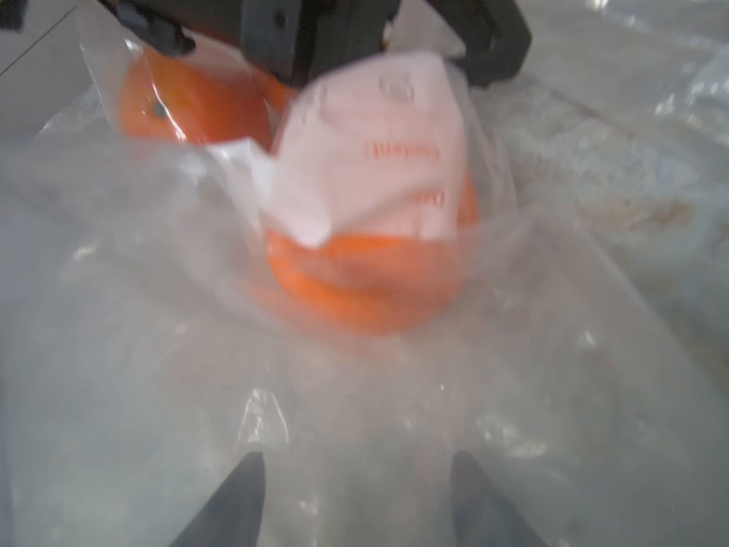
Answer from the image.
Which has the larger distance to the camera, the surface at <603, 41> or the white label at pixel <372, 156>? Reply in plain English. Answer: In terms of distance to the camera, between the surface at <603, 41> and the white label at pixel <372, 156> the larger belongs to the surface at <603, 41>.
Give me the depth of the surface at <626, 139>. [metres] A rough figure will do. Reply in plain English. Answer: The distance between the lens and the surface at <626, 139> is 0.15 metres.
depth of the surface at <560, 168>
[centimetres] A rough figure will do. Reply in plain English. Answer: From where the picture was taken, the surface at <560, 168> is about 15 centimetres away.
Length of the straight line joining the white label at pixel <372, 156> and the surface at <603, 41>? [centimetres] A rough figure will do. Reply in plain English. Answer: A string stretched from the white label at pixel <372, 156> to the surface at <603, 41> would measure 18 centimetres.
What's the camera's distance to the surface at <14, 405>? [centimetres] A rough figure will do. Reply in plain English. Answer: The surface at <14, 405> has a depth from the camera of 20 centimetres.
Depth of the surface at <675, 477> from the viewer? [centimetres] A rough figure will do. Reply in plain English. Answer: The surface at <675, 477> lies at roughly 10 centimetres from the camera.
